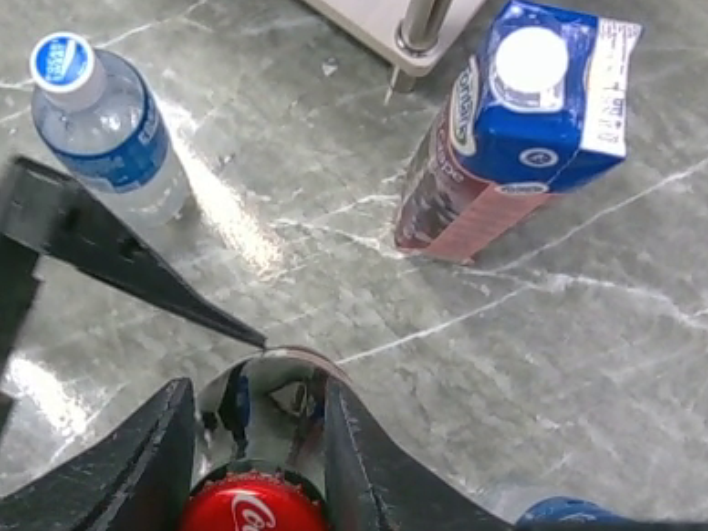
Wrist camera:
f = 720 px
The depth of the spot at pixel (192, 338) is 50.9 cm.
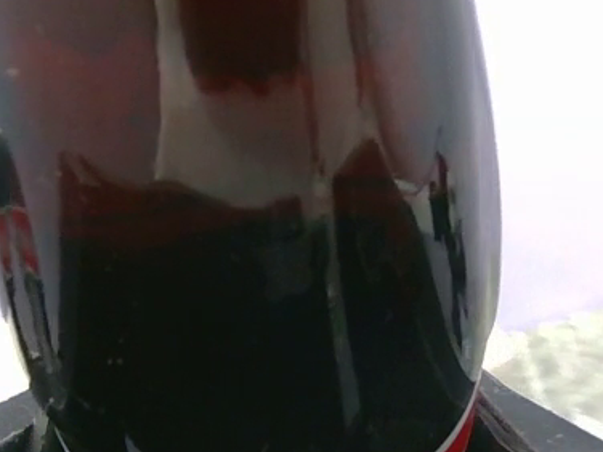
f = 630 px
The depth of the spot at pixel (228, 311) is 6.2 cm.
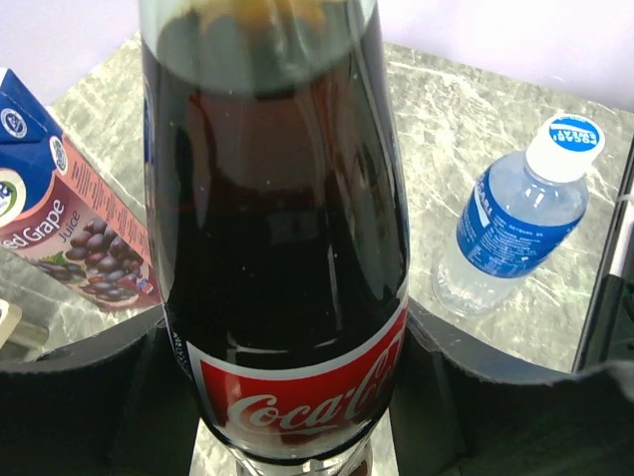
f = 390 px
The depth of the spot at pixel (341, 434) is 8.7 cm.
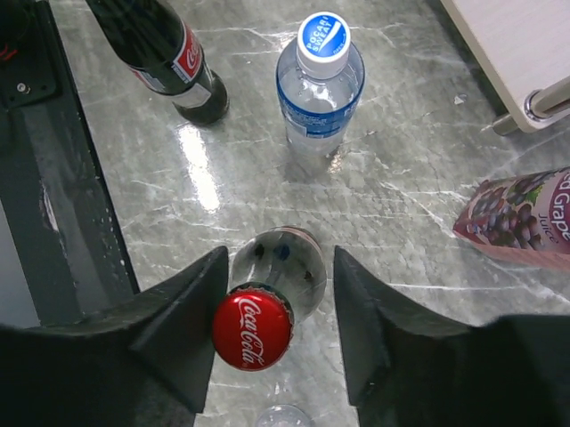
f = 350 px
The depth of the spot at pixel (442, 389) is 4.5 cm.
